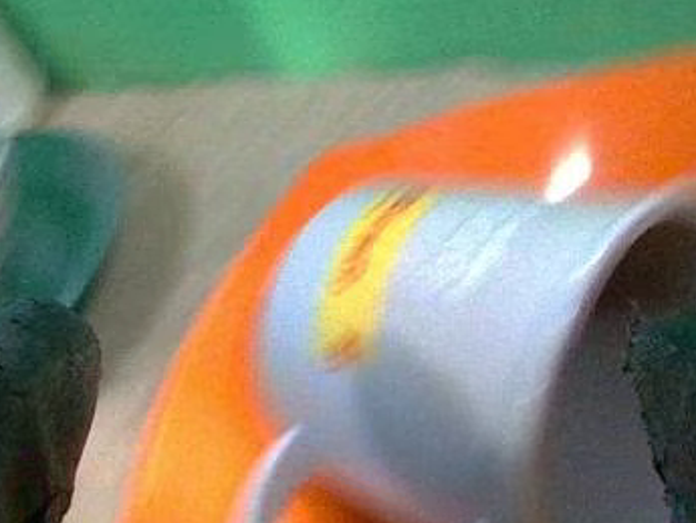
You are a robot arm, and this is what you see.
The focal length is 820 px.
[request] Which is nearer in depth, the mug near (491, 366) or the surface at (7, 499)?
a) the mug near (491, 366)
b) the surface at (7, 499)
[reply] b
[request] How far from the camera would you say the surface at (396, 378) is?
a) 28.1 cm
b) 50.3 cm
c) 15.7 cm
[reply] c
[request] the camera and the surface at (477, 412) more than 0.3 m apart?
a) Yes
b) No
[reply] b
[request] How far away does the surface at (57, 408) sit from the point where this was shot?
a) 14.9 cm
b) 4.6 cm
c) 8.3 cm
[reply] c
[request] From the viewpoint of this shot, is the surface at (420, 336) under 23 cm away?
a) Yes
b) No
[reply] a
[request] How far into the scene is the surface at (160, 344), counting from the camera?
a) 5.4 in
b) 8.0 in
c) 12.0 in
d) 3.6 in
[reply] c
